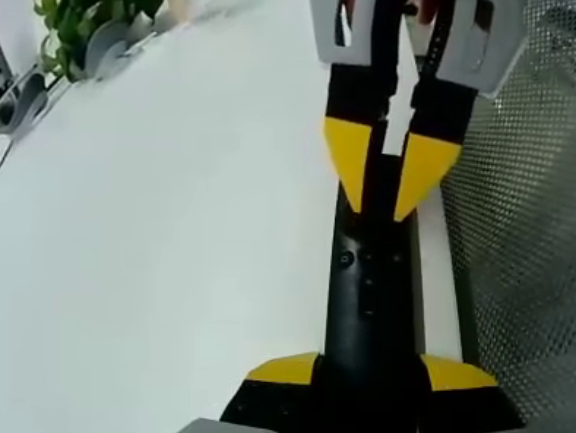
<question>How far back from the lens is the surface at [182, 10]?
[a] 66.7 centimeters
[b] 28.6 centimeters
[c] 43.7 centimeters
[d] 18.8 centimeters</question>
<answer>c</answer>
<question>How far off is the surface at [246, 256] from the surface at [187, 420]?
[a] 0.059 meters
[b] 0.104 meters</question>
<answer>b</answer>
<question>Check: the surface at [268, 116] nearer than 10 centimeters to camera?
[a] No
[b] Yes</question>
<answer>a</answer>
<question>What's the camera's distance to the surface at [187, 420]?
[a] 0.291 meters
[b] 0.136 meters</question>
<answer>b</answer>
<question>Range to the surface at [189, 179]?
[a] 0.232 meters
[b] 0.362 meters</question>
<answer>a</answer>
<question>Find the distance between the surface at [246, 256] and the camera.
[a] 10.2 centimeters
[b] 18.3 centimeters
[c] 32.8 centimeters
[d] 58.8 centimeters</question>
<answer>b</answer>
